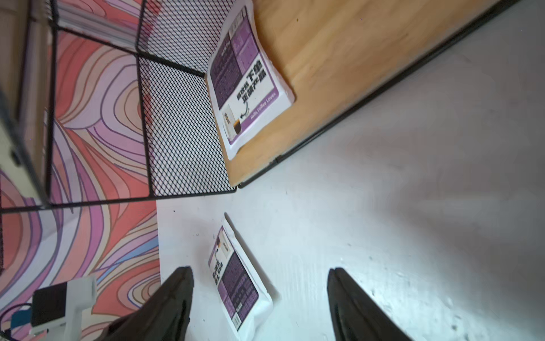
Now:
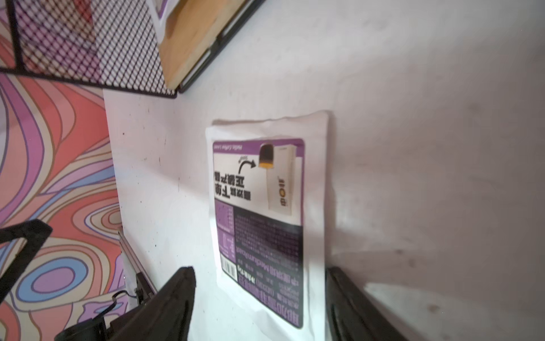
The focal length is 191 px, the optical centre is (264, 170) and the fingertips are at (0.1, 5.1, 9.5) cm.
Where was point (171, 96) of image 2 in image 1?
[232, 190]
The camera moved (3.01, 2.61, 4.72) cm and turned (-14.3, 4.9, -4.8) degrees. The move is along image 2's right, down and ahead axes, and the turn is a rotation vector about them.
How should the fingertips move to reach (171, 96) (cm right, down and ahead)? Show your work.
Same point in image 1: (232, 190)
Lens distortion: small
Corrected for the turn = (232, 190) rotated by (14.3, -4.9, 4.8) degrees = (215, 138)
Parallax in x = 215 − 171 = 44 px
Pixels from centre = 215 − 264 = -49 px
Depth = (focal length × move right − pixels from centre × move ahead) ÷ parallax = (191 × 3.01 − (-49) × 4.72) ÷ 44 = (574.91 − (-231.28)) ÷ 44 = 806.19 ÷ 44 = 18.3 cm
Right of the camera ≈ -9.0 cm
Down from the camera ≈ -6.6 cm
From the fingertips = (right, down, depth) − fingertips = (-9.0, -6.6, 18.3) − (0.1, 5.1, 9.5) = (-9.1, -11.7, 8.8) cm
Between the fingers? no
